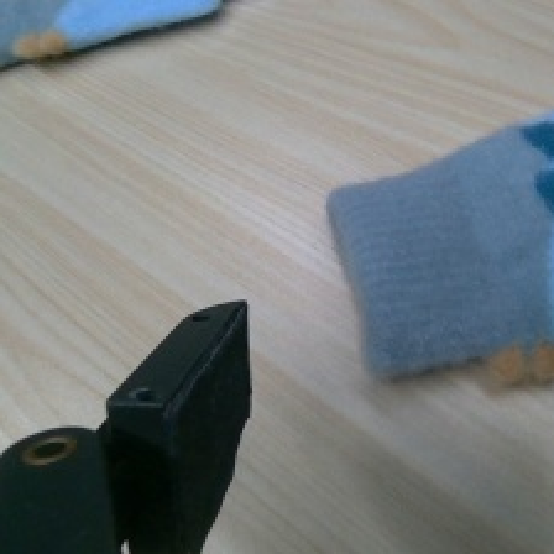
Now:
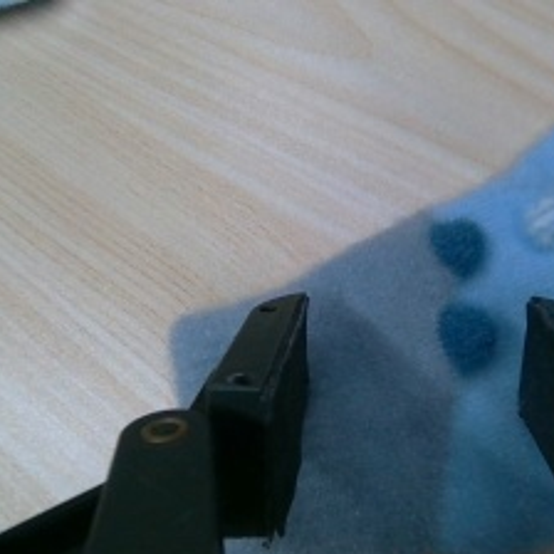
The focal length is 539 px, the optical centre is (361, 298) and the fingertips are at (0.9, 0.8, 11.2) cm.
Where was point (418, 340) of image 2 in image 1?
[520, 196]
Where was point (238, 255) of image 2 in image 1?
[368, 168]
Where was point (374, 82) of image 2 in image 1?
[462, 61]
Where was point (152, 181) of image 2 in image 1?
[296, 124]
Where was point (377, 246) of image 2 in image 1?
[481, 143]
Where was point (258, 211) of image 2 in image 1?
[381, 140]
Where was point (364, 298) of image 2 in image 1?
[475, 175]
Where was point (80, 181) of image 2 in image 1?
[240, 126]
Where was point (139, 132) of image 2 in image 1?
[286, 95]
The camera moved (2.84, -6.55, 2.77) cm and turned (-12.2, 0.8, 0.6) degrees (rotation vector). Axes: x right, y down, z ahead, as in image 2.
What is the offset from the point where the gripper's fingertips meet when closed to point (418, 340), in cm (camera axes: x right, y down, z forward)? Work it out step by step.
Same point in image 1: (520, 196)
Lens distortion: small
Corrected for the turn = (520, 196) rotated by (12.2, -0.8, -0.6) degrees = (520, 69)
Parallax in y = 69 - 340 = -271 px
Pixels from centre = 69 - 298 = -229 px
Depth = (focal length · move down - pixels from centre · move ahead) / parallax = (539 · (-6.55) - (-229) · 2.77) / (-271) = (-3530.45 - (-634.33)) / (-271) = -2896.12 / (-271) = 10.7 cm
Right of the camera = (x - centre x) · depth / focal length = (418 - 361) · 10.7 / 539 = 1.1 cm
Down from the camera = (y - centre y) · depth / focal length = (340 - 298) · 10.7 / 539 = 0.8 cm
From the fingertips = (right, down, depth) - fingertips = (1.1, 0.8, 10.7) - (0.9, 0.8, 11.2) = (0.2, 0.0, -0.5) cm
Would closing now pinch that exact spot? yes
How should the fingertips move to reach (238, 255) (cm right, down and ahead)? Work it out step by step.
Same point in image 1: (368, 168)
Lens distortion: small
Corrected for the turn = (368, 168) rotated by (12.2, -0.8, -0.6) degrees = (359, 38)
Parallax in y = 38 - 255 = -217 px
Pixels from centre = 38 - 298 = -260 px
Depth = (focal length · move down - pixels from centre · move ahead) / parallax = (539 · (-6.55) - (-260) · 2.77) / (-217) = (-3530.45 - (-720.2)) / (-217) = -2810.25 / (-217) = 13.0 cm
Right of the camera = (x - centre x) · depth / focal length = (238 - 361) · 13.0 / 539 = -3.0 cm
Down from the camera = (y - centre y) · depth / focal length = (255 - 298) · 13.0 / 539 = -1.0 cm
From the fingertips = (right, down, depth) - fingertips = (-3.0, -1.0, 13.0) - (0.9, 0.8, 11.2) = (-3.9, -1.8, 1.8) cm
Would closing now pinch that exact spot? no
